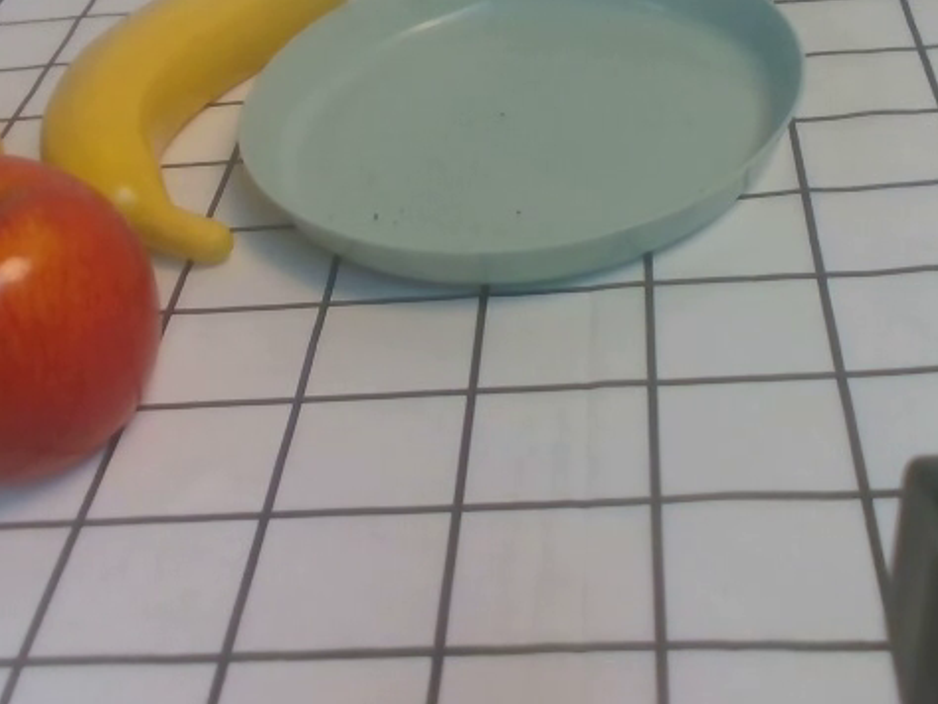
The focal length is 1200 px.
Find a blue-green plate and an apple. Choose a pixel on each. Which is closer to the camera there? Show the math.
Blue-green plate: at (531, 117), depth ≈ 40.8 cm
Apple: at (30, 285), depth ≈ 28.4 cm
Compare the depths: 28.4 < 40.8
Answer: apple
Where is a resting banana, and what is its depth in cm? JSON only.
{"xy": [196, 42], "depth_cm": 42.7}
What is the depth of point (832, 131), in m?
0.387
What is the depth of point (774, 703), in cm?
24.3
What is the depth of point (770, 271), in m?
0.340
